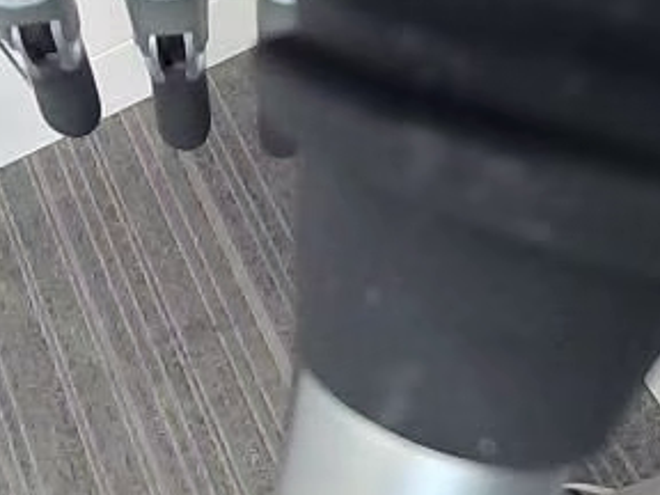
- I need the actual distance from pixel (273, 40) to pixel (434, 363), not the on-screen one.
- The distance is about 1.3 inches.
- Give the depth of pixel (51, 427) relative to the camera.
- That's 24.8 inches.
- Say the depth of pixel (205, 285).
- 25.8 inches, roughly.
